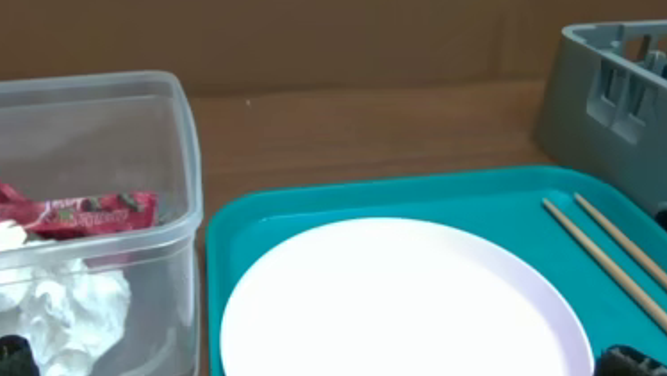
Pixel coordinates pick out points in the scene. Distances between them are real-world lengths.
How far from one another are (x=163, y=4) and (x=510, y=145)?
35.5 cm

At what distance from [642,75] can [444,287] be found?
21.4 cm

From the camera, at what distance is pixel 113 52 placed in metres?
0.566

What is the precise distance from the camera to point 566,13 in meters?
0.630

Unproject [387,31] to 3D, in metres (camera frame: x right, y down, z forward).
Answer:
(0.057, -0.165, 0.603)

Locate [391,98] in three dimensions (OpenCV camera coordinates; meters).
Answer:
(0.061, -0.094, 0.608)

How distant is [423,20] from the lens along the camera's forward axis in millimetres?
605

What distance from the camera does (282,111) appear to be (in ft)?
1.888

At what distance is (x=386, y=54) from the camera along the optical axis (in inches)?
24.32

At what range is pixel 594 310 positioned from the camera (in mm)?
348

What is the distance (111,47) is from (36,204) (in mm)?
258

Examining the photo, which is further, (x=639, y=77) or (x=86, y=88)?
(x=639, y=77)

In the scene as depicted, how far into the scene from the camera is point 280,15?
0.576m

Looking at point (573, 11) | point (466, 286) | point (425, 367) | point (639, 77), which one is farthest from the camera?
point (573, 11)

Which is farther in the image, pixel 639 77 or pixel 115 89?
pixel 639 77

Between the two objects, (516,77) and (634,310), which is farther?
(516,77)

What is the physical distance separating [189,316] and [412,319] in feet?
0.419

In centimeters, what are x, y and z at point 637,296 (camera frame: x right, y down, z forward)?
(18.1, 6.5, 35.2)

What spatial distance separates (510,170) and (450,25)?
22.8 cm

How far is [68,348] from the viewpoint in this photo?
0.795 feet

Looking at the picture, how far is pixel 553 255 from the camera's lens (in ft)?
1.279

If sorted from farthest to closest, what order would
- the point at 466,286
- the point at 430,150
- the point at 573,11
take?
the point at 573,11
the point at 430,150
the point at 466,286

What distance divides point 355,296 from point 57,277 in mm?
169
